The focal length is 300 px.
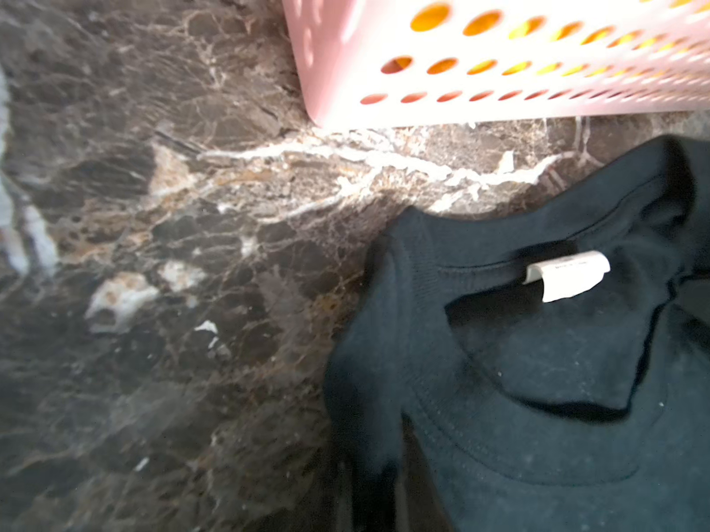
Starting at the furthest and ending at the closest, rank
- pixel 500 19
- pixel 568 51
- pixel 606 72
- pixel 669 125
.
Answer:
pixel 669 125
pixel 606 72
pixel 568 51
pixel 500 19

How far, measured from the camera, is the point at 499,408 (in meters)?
0.11

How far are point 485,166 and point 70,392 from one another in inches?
6.34

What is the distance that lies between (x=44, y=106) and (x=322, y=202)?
3.07 inches

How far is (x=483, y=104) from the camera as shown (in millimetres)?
122

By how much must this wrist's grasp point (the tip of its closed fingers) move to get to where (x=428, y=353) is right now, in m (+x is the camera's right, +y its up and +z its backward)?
(0.020, 0.019, -0.011)

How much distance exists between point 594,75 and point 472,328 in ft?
0.40

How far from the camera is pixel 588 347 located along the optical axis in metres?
0.12

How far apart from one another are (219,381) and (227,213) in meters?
0.05

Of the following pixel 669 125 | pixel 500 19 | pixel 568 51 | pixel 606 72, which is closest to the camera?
pixel 500 19

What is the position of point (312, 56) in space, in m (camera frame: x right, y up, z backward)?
(-0.013, 0.059, -0.089)

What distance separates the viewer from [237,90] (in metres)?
0.10

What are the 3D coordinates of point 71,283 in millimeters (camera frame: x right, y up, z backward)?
(-74, -4, -84)

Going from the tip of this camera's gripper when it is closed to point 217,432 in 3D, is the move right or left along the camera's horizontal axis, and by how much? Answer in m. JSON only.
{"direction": "left", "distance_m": 0.046}

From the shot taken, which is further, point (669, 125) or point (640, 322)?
point (669, 125)

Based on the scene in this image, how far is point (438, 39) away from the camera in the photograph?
77 mm

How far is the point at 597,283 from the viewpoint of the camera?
125 millimetres

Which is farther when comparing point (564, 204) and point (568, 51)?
point (564, 204)

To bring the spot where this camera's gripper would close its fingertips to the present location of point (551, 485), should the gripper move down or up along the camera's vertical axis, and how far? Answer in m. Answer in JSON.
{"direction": "down", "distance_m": 0.031}

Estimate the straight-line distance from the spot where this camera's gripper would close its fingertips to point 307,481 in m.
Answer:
0.03

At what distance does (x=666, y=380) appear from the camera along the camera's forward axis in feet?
0.46

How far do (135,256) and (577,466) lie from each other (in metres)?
0.17

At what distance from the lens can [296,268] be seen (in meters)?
0.10

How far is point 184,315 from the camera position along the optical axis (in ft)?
0.30

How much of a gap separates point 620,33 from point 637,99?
85 millimetres

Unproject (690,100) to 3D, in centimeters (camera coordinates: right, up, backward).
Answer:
(21.3, 9.8, -17.3)
